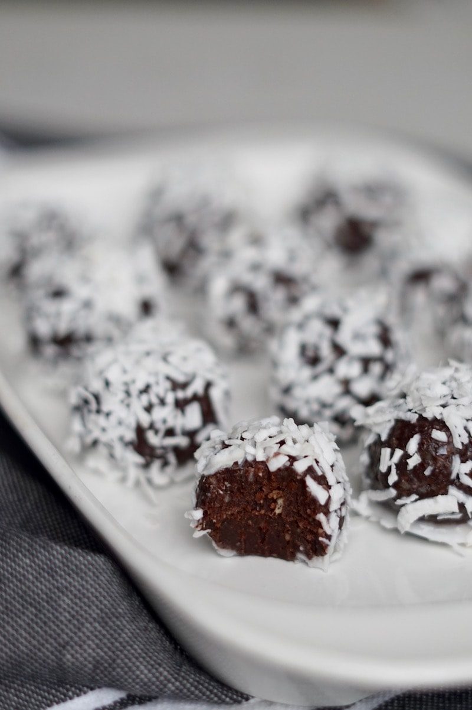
> With the gripper opened to 1 centimetre, will the round dessert ball seen at (148, 406) fit between the fingers? True or false?
false
> camera to the round dessert ball seen at (148, 406) distance pls
Tell me briefly.
About 23.0 centimetres from the camera.
